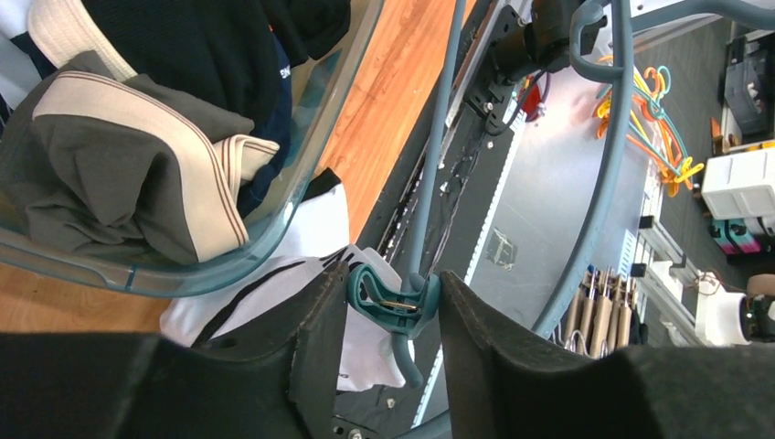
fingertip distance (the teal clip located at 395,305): 1.4 cm
